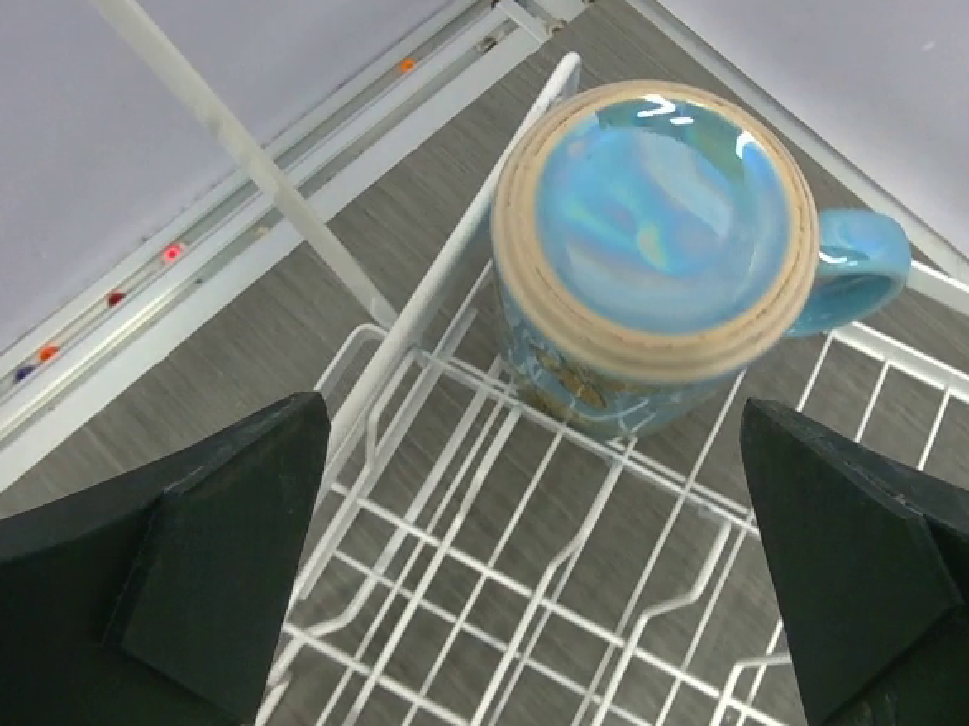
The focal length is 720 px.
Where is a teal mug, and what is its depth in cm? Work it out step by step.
Location: (673, 258)
Edges: (591, 90), (742, 369)
Size in pixels = sqrt((742 - 591)^2 + (369 - 90)^2) = 317 px
Physical size: about 8.1 cm
Distance = focal length * physical size / size in pixels = 720 * 8.1 / 317 = 18.4 cm
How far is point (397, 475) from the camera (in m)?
0.28
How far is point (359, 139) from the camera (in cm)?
37.3
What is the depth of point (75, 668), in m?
0.07
